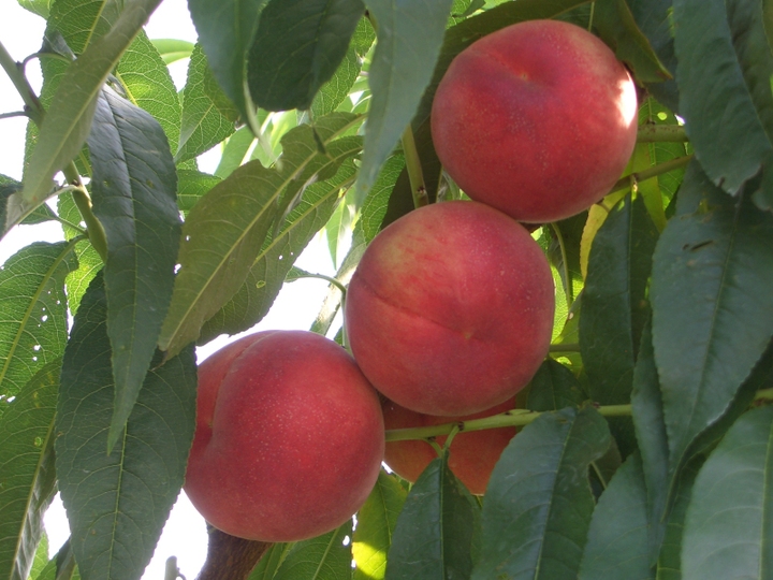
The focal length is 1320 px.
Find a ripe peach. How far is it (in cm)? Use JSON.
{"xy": [450, 308], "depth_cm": 44.7}
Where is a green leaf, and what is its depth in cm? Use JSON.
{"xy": [134, 238], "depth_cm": 44.5}
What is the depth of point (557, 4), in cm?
50.2
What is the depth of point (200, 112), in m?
0.593
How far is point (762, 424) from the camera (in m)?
0.402
